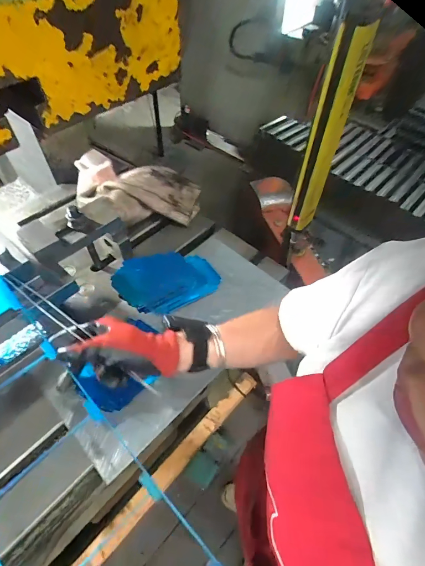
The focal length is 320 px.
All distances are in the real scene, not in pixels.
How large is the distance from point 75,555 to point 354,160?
1598 mm

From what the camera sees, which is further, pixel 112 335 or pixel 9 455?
pixel 9 455

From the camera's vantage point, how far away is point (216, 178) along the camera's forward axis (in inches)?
61.02

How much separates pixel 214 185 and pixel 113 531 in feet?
4.741

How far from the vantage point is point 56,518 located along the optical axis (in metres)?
0.504

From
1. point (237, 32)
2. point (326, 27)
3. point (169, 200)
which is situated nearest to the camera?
point (169, 200)

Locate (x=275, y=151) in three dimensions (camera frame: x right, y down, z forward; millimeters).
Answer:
(248, -522, 1265)

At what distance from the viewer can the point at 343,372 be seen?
26.1 cm

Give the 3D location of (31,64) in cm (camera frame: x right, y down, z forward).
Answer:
(-12.4, -15.0, 21.9)

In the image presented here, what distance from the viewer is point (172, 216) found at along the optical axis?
31.82 inches

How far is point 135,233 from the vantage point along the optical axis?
0.786 meters

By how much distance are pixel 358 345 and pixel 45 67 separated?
31.1 centimetres

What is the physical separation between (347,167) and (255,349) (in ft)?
3.237

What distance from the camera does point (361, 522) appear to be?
0.711 feet

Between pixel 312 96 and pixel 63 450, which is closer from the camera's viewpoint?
pixel 63 450

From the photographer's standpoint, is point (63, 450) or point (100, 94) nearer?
point (100, 94)

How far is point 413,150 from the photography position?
45.83 inches

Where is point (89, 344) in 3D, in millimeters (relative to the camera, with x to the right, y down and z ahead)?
(-146, 73, 380)

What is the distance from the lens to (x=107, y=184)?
0.788m

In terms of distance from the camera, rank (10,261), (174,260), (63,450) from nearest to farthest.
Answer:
1. (10,261)
2. (63,450)
3. (174,260)

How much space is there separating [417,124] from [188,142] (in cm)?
170.5

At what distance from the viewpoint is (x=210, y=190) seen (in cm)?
161.5

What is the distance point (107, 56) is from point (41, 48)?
5.1 centimetres
